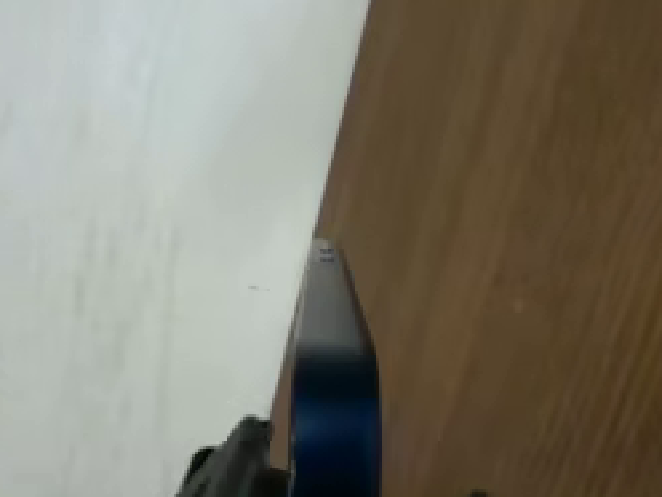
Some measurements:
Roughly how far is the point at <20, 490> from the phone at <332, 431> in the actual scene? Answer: 18.8 in
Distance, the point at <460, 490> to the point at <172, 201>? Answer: 8.8 in
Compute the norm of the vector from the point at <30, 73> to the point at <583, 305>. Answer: 11.2 in
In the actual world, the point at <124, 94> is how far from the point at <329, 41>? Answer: 5.1 in
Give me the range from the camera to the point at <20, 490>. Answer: 19.6 in
